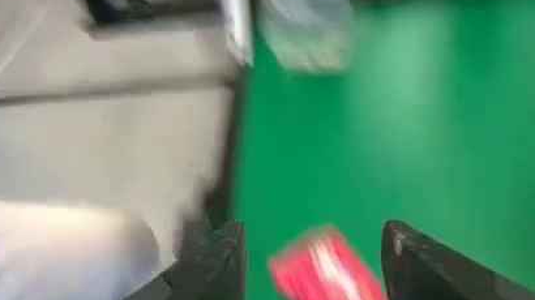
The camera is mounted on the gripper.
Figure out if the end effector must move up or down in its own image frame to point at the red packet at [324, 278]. down
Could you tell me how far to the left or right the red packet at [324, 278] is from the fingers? right by 30 mm
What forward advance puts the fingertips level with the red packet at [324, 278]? 206 mm
